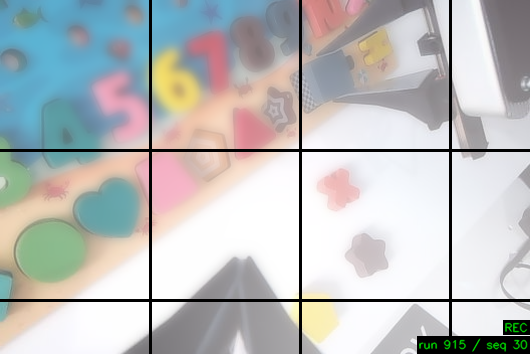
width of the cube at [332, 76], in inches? 1.4 inches
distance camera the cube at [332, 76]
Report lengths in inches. 13.4 inches
